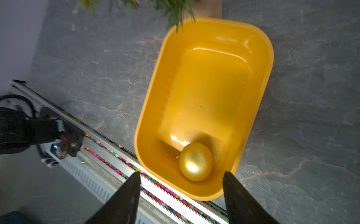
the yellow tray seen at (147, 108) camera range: 22.2 cm
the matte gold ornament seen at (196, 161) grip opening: 5.7 cm
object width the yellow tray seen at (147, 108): 16.6 cm
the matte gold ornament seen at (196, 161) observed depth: 20.3 cm
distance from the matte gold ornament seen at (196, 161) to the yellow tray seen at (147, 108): 11.7 cm
